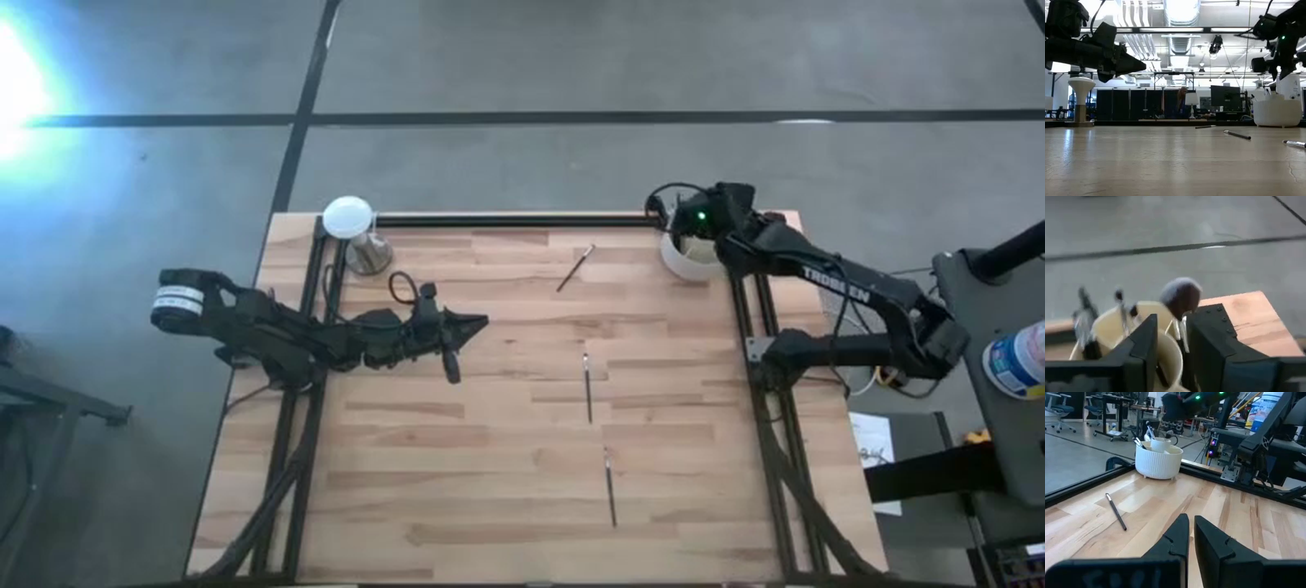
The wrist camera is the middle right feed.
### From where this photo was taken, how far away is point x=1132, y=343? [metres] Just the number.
0.07

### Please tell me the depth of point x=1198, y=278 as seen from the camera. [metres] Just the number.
1.53

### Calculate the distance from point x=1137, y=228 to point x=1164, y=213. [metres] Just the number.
0.43

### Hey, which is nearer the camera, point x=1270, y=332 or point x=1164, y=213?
point x=1270, y=332

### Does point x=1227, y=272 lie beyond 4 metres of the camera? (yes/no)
no

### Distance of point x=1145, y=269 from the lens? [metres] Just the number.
1.50

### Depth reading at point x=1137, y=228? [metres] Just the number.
1.81

